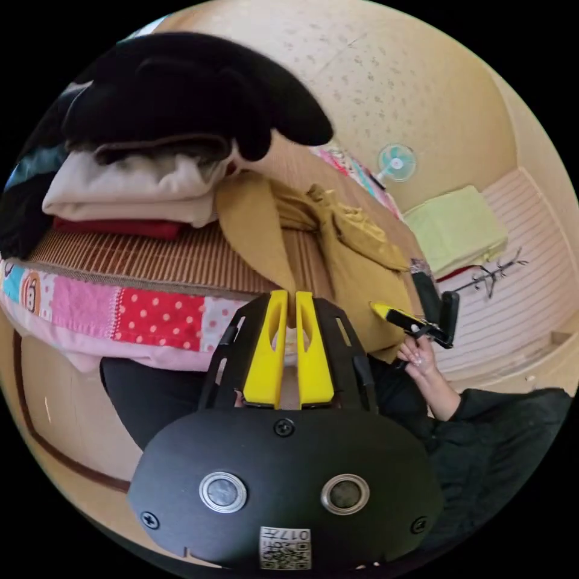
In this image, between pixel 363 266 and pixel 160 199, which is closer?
pixel 160 199

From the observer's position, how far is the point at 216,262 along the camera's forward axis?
219 millimetres

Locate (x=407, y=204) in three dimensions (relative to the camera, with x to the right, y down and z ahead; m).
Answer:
(1.590, -1.253, 1.817)

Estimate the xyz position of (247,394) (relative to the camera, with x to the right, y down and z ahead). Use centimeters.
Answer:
(-1.8, 4.0, 6.2)

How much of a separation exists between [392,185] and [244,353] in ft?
7.627

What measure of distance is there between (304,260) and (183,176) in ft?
0.796

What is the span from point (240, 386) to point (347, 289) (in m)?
0.327

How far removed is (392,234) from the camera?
2.750 feet

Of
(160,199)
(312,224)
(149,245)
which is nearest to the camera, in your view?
(160,199)

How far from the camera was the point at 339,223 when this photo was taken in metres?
0.395

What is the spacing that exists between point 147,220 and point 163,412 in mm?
227

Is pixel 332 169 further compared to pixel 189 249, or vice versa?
pixel 332 169

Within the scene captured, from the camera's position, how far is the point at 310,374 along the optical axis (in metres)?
0.070

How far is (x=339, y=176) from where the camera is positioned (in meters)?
0.733

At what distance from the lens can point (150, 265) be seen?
0.172m

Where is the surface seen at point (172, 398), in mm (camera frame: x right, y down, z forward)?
(-135, 117, 145)

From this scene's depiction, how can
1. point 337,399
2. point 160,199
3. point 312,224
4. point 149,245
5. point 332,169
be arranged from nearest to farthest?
point 337,399, point 160,199, point 149,245, point 312,224, point 332,169

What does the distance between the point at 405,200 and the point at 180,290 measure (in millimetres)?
2601

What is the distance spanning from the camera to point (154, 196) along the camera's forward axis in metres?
0.119

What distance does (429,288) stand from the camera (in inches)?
31.30

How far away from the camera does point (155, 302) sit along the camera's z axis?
16.3cm

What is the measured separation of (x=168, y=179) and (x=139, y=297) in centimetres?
13.5

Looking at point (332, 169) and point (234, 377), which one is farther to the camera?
point (332, 169)
